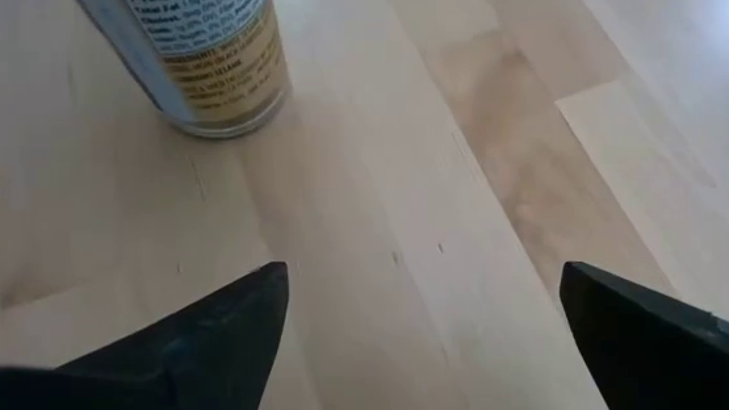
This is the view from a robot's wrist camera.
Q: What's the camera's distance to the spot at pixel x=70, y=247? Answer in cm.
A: 17 cm
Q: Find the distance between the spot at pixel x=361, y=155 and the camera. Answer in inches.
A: 7 in
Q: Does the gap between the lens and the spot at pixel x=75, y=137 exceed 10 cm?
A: yes
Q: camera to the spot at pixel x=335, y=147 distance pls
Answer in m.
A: 0.19 m
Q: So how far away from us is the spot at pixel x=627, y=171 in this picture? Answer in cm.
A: 18 cm
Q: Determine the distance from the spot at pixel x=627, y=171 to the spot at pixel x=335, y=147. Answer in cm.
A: 13 cm
